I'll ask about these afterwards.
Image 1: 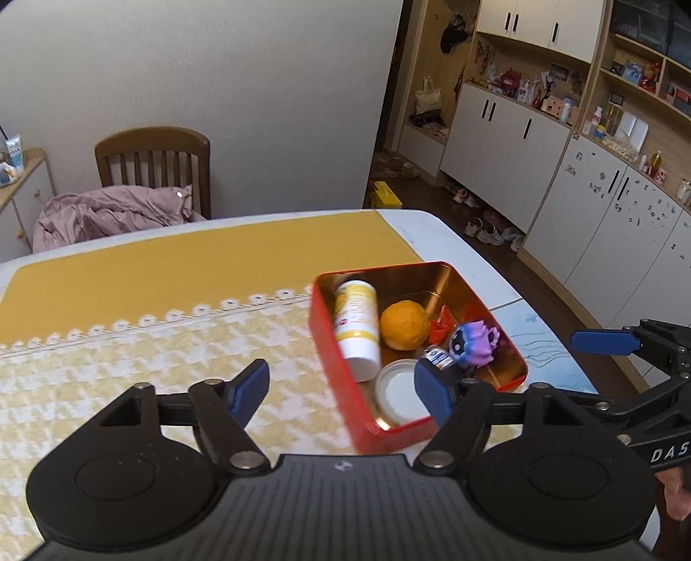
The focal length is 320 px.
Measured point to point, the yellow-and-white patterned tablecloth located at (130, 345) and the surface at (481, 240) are seven feet apart.
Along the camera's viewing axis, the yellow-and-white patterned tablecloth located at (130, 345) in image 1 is one foot out.
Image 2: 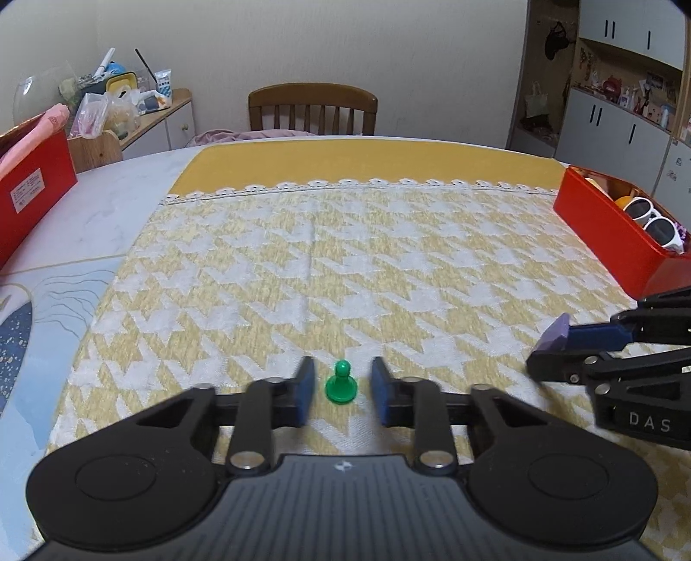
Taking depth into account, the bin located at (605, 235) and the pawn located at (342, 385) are one foot apart.
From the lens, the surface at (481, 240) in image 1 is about seven feet away.
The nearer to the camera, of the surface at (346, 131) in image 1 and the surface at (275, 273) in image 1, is the surface at (275, 273) in image 1.
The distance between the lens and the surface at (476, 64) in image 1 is six feet.
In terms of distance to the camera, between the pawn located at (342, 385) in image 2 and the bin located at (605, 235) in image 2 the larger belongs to the bin.
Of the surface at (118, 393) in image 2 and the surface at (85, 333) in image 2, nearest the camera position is the surface at (118, 393) in image 2.
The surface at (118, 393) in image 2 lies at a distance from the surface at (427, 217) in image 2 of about one foot.
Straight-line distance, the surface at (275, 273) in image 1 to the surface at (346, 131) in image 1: three feet.
